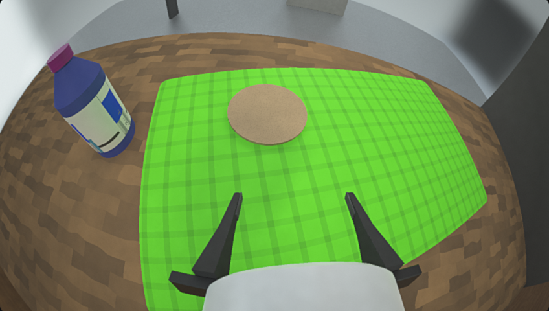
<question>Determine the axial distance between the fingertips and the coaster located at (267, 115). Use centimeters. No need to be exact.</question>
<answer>13 centimeters</answer>
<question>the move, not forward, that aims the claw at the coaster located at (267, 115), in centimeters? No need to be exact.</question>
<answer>left 3 centimeters and up 1 centimeter</answer>
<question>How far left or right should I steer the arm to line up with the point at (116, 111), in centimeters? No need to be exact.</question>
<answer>left 20 centimeters</answer>
